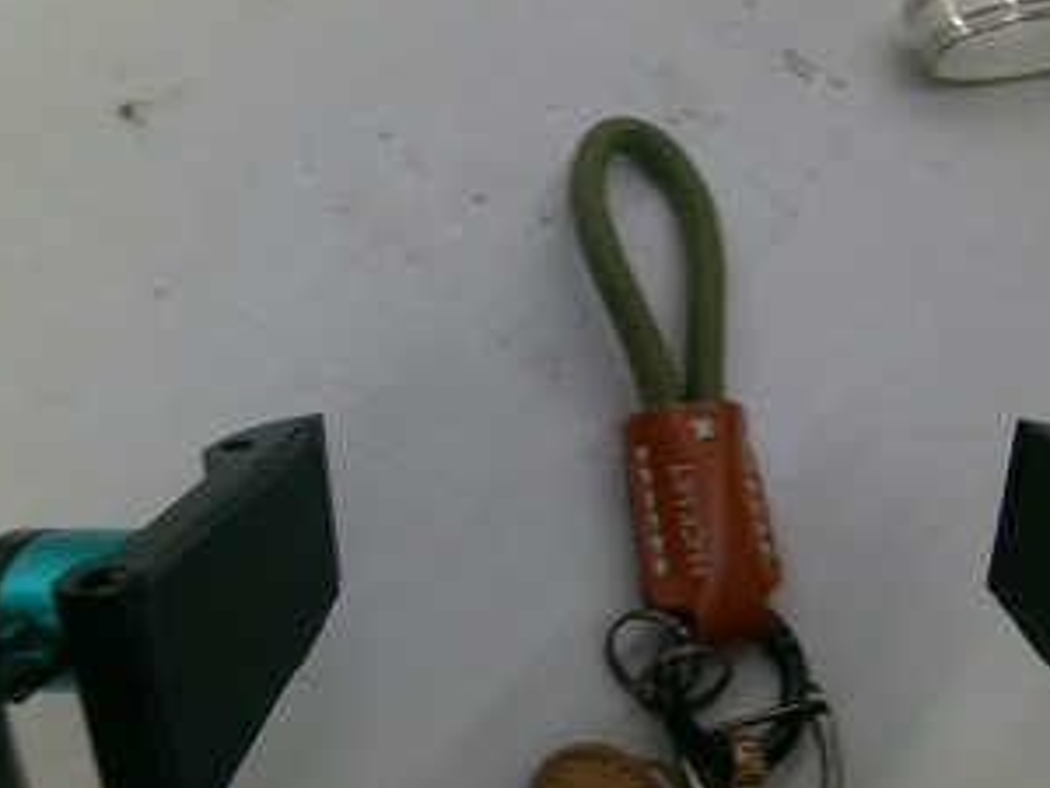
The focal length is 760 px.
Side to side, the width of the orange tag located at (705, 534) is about 2.3 centimetres.
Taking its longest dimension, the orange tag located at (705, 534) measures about 3.8 centimetres.
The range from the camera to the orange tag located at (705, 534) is 12.2 centimetres.
